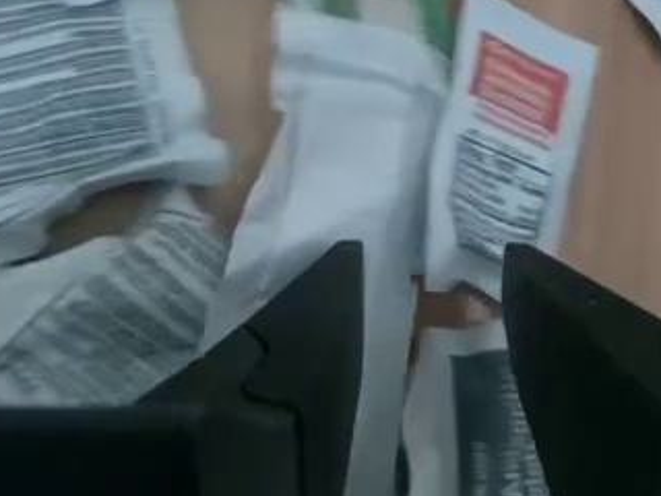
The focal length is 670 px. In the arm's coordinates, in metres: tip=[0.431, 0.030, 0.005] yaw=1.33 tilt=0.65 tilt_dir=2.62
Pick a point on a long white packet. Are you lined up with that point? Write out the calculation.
Long white packet: at (337, 182)
Going straight down, the gripper lands at: (423, 272)
Offset right in the picture ≈ -0.016 m
Offset up in the picture ≈ 0.015 m
Picture right, in the arm's axes = (cos(yaw), sin(yaw)) = (cos(1.33), sin(1.33)) = (0.238, 0.971)
Picture up, in the arm's axes = (-sin(yaw), cos(yaw)) = (-0.971, 0.238)
Move = offset right × picture right + offset up × picture up = -0.016 × (0.238, 0.971) + 0.015 × (-0.971, 0.238) = (-0.018, -0.012) m
Target = tip + move = (0.431, 0.030) + (-0.018, -0.012) = (0.413, 0.018) m
Distance to move = √((-0.018)² + (-0.012)²) = 0.022 m
Lined up (within 0.02 m)? 0.022 ≥ 0.02, so no
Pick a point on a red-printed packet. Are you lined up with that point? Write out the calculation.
Red-printed packet: at (505, 162)
Going straight down, the gripper lands at: (423, 272)
Offset right in the picture ≈ 0.015 m
Offset up in the picture ≈ 0.020 m
Picture right, in the arm's axes = (cos(yaw), sin(yaw)) = (cos(1.33), sin(1.33)) = (0.238, 0.971)
Picture up, in the arm's axes = (-sin(yaw), cos(yaw)) = (-0.971, 0.238)
Move = offset right × picture right + offset up × picture up = 0.015 × (0.238, 0.971) + 0.020 × (-0.971, 0.238) = (-0.016, 0.019) m
Target = tip + move = (0.431, 0.030) + (-0.016, 0.019) = (0.415, 0.049) m
Distance to move = √((-0.016)² + 0.019²) = 0.025 m
Lined up (within 0.02 m)? 0.025 ≥ 0.02, so no
